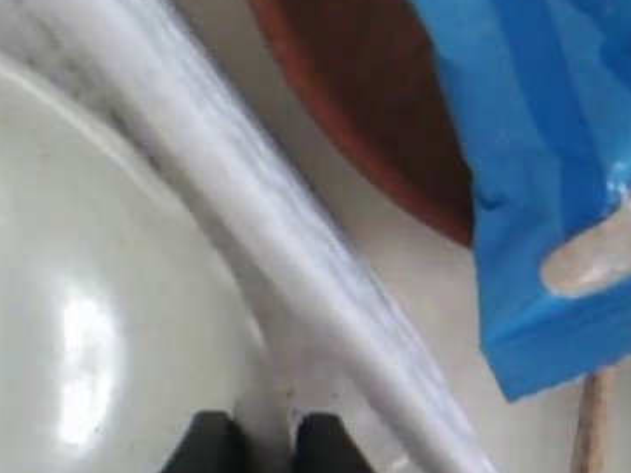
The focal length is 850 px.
Distance of the surface at column 510, row 221 from the lens?
A) 6.3 cm
B) 12.8 cm
B
How far back from the lens is the surface at column 511, row 223?
A) 12.9 cm
B) 21.3 cm
C) 58.7 cm
D) 35.4 cm
A
How far would I have to move to get from the surface at column 414, row 112 to the surface at column 511, row 223 in a straight line?
A) 2.7 cm
B) 0.7 cm
C) 1.4 cm
A
Camera distance of the surface at column 504, row 258?
A) 26.7 cm
B) 18.7 cm
C) 9.2 cm
D) 13.1 cm
D
What's the camera's distance to the surface at column 44, row 453?
A) 31.5 cm
B) 14.6 cm
C) 6.8 cm
D) 68.0 cm
B
Range to the surface at column 282, row 317?
A) 26.0 cm
B) 15.5 cm
B
What's the straight distance from the surface at column 510, row 221 over to the surface at column 504, row 258?
0.6 cm
Camera distance of the surface at column 414, row 112?
A) 14.3 cm
B) 8.6 cm
A
